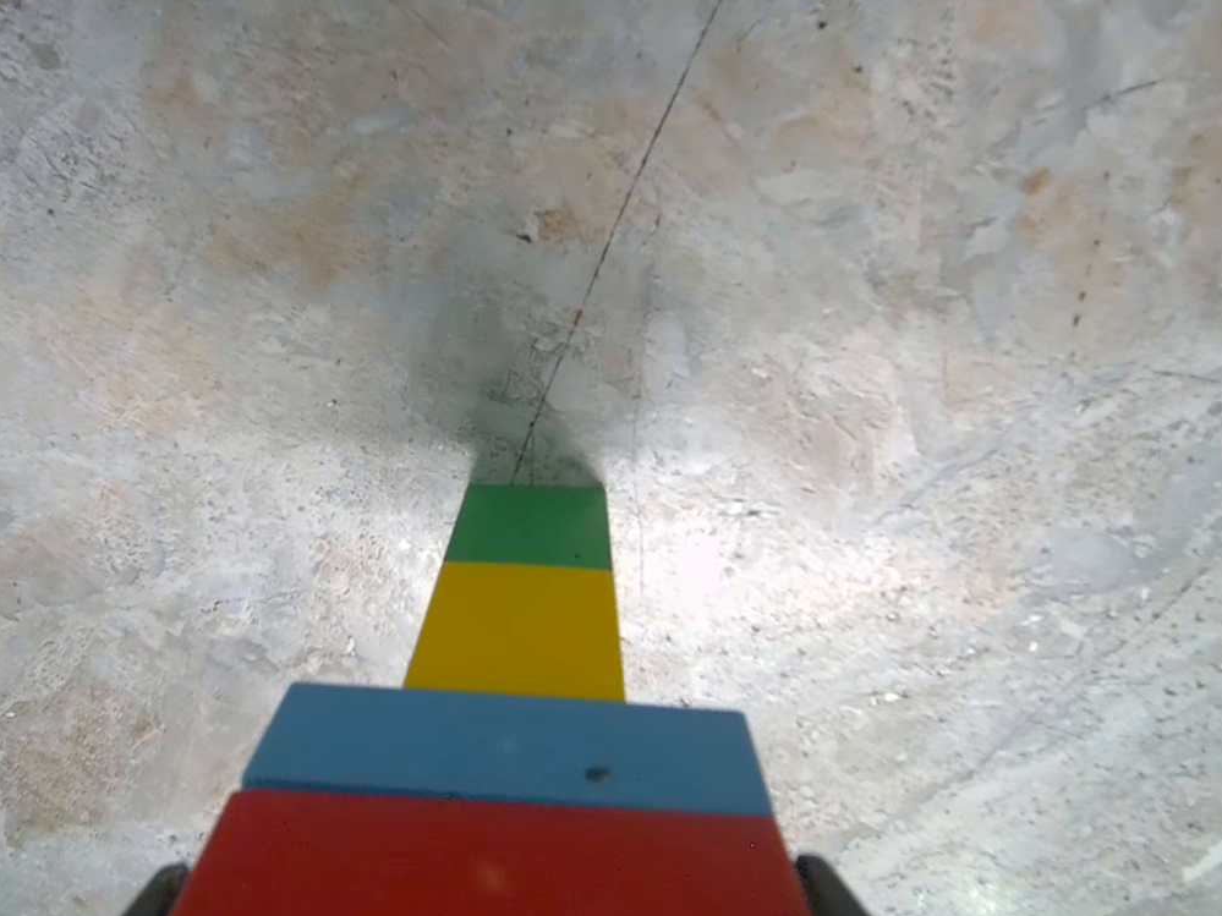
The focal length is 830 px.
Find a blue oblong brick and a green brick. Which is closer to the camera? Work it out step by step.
Blue oblong brick: at (355, 739), depth ~ 10.3 cm
Green brick: at (519, 525), depth ~ 16.6 cm
Compare the depths: 10.3 < 16.6
Answer: blue oblong brick
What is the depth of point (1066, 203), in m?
0.159
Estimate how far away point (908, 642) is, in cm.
18.8
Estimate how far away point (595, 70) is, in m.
0.160
